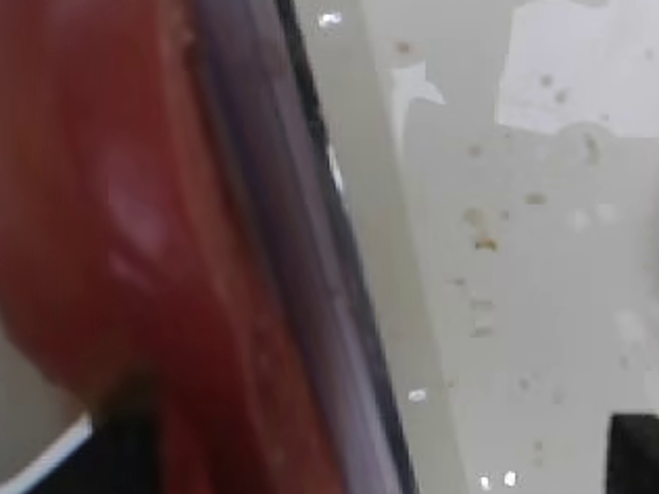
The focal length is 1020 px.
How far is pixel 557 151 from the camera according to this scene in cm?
16.6

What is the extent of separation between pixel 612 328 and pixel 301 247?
5.8 centimetres

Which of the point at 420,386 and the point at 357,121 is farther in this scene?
the point at 420,386

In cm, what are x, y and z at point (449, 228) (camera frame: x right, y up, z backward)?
(2.0, 0.3, -17.2)

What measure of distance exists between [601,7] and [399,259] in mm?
53

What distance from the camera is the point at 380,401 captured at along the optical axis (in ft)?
0.614

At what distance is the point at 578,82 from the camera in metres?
0.160

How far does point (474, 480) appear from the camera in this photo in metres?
0.199

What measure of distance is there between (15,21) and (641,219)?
10.9 cm

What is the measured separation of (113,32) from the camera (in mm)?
106

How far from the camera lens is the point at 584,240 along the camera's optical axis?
17.3 cm

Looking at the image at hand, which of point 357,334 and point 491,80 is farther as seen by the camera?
point 357,334

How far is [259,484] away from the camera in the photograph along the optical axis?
0.388 ft

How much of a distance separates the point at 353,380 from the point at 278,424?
0.224 feet

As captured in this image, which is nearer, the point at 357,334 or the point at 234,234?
the point at 234,234

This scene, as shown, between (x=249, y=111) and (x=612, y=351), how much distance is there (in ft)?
0.260

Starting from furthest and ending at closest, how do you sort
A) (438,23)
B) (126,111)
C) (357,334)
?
1. (357,334)
2. (438,23)
3. (126,111)

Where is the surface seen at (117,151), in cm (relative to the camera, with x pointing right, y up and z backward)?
(-2.1, 1.0, -10.3)

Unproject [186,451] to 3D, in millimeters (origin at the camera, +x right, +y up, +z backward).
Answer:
(-17, -25, -125)

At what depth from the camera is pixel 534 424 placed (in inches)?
7.58

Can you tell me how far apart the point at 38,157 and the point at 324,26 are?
6.5 centimetres

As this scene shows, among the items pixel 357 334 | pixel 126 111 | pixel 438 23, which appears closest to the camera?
pixel 126 111

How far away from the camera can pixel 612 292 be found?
0.586 feet
